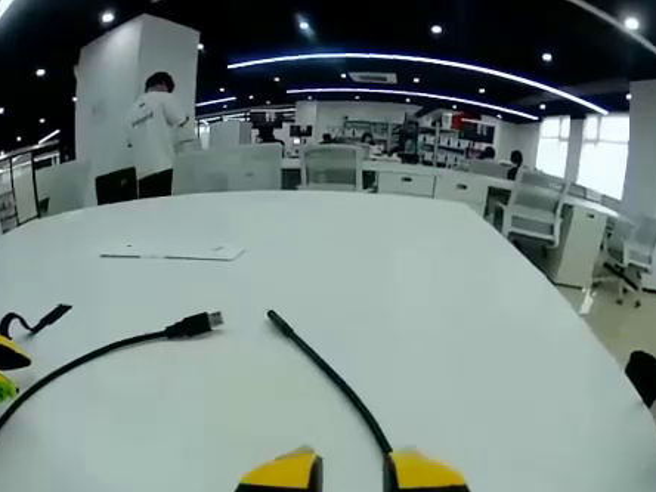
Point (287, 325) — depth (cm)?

23.7

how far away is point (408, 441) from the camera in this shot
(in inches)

5.5

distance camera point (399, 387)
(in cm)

18.2

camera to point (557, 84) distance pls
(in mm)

3618

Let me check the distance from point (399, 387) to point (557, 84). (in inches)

229.6

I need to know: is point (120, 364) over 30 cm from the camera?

no

